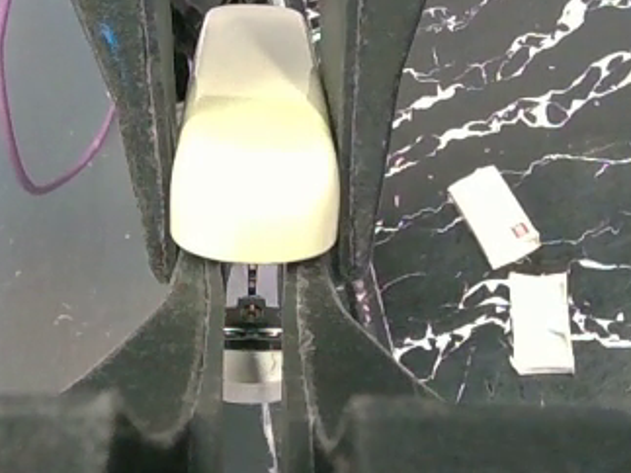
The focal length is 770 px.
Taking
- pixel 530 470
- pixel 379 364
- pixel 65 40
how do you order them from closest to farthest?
pixel 530 470, pixel 379 364, pixel 65 40

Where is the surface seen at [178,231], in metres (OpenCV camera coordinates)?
(-0.023, -0.001, 0.130)

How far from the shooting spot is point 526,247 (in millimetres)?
456

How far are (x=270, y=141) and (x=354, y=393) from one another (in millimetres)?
56

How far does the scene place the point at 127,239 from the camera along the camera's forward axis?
22.23 inches

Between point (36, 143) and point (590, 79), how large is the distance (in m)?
0.439

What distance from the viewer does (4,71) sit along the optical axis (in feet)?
2.261

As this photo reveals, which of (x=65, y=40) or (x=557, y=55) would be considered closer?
(x=557, y=55)

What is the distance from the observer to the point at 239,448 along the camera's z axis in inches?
2.90

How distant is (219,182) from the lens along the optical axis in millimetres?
123

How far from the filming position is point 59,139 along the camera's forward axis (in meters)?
0.629

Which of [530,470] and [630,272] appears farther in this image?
[630,272]

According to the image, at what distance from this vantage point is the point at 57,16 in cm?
69.3

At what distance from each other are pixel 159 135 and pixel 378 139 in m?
0.038

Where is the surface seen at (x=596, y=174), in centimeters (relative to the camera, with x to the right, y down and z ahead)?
(16.7, -3.7, 46.4)

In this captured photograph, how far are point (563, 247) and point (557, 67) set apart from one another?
124 millimetres

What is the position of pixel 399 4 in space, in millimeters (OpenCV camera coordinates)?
(14, -37, 122)

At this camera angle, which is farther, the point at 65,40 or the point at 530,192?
the point at 65,40

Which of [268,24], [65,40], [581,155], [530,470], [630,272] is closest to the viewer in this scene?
[530,470]

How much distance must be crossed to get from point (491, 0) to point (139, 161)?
0.461m

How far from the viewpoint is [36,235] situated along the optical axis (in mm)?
596

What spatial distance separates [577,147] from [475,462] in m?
0.471

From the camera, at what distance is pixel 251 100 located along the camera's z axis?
0.445ft
